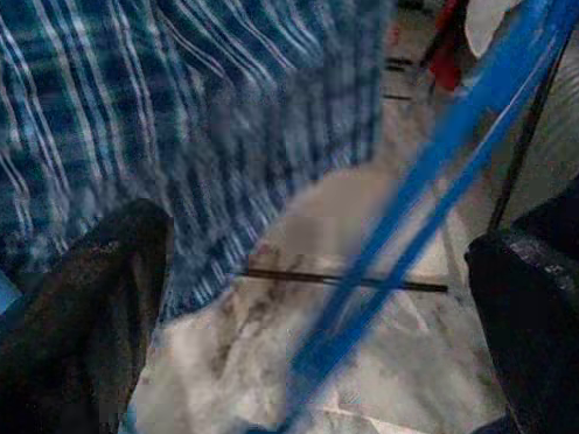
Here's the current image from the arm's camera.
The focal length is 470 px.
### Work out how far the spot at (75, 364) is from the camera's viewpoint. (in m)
0.061 m

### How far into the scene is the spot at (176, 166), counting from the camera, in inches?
8.7 in

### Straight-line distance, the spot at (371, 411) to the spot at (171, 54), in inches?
29.6 in

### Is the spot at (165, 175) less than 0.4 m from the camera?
yes

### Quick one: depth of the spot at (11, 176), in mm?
184 mm

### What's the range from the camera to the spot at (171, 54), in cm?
18.7 cm

